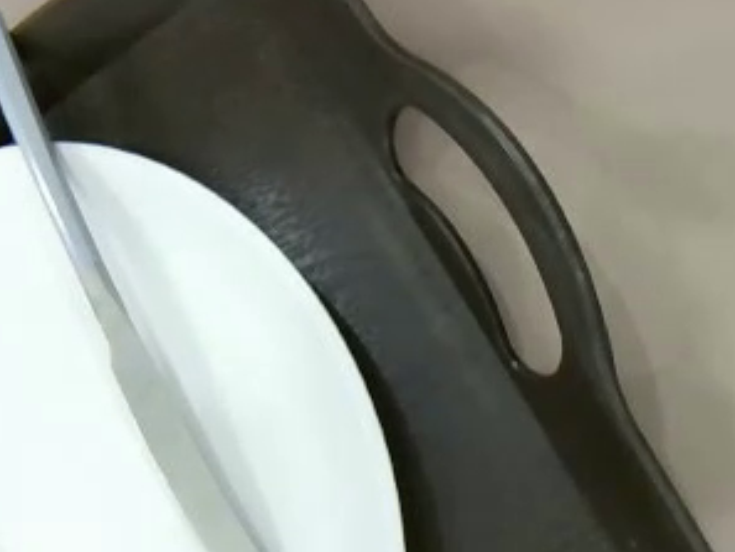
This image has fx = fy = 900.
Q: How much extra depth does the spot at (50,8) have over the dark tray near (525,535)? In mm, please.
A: 44mm
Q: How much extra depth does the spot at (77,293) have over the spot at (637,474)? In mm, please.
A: 58mm
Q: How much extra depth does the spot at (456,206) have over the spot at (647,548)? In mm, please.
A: 45mm
